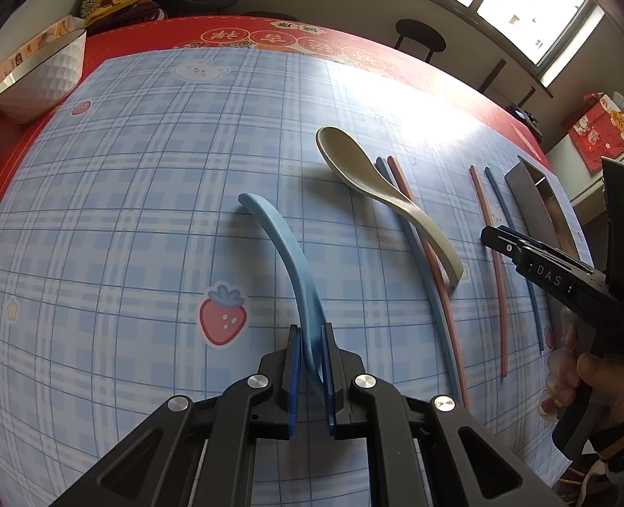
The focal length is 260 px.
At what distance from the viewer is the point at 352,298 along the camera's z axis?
0.14m

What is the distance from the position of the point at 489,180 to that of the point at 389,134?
0.484ft

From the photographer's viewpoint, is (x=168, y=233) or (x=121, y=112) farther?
(x=121, y=112)

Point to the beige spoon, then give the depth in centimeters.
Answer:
[376,188], 17.2 centimeters

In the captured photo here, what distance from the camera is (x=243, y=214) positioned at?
0.491 ft

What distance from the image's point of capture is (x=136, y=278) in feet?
0.39

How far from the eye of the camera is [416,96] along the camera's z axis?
0.30 meters

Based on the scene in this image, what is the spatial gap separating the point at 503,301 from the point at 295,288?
0.18 metres

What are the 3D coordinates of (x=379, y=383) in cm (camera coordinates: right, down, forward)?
(2.2, 4.1, 7.3)

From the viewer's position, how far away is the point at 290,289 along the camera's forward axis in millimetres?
138

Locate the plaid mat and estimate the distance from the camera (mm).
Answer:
(120, 221), 127 mm

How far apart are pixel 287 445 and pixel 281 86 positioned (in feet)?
0.94

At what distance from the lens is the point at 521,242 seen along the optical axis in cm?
15.0

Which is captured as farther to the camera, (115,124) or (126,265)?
(115,124)

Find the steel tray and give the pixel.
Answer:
(537, 208)

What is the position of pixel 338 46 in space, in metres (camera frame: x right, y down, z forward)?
(0.045, -0.339, 0.322)

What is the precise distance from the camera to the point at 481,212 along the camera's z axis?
0.22m

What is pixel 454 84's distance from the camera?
0.41 m

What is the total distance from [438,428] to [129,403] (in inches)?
5.28

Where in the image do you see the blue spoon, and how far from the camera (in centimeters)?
[286, 255], 12.5 centimeters

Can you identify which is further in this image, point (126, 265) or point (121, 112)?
point (121, 112)

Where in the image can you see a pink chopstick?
(431,263)
